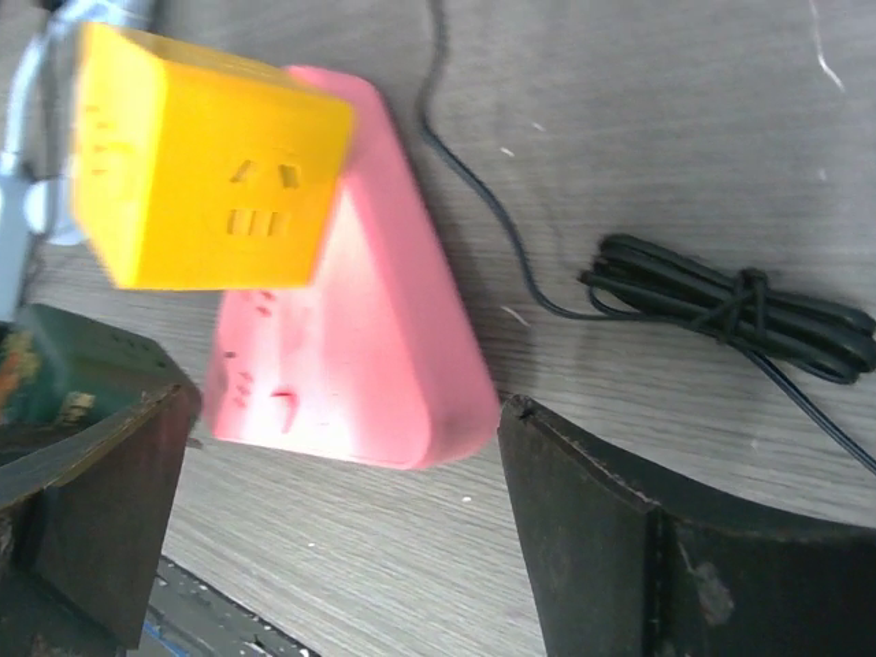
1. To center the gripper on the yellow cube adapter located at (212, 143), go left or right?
left
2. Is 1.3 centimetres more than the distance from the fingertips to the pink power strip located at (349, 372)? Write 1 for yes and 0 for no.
0
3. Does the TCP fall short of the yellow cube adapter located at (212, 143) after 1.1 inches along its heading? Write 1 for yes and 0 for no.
1
